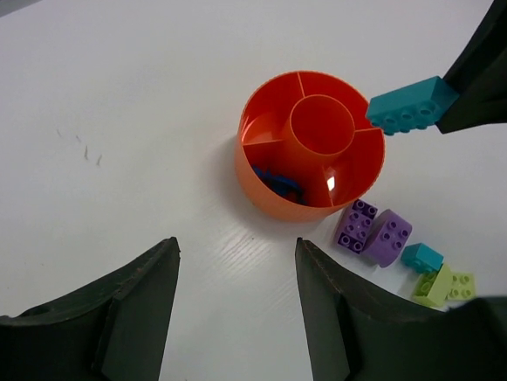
**how far till the fingertips are even with the yellow-green brick located at column 435, row 285
Report lengths in inches.**
About 3.7 inches.

**how far till the fingertips are even with the small blue brick located at column 415, row 106
Report lengths in inches.**
About 5.2 inches.

**The small blue brick located at column 415, row 106 sideways from the fingers: how far (inches)?**
Right by 5.0 inches.

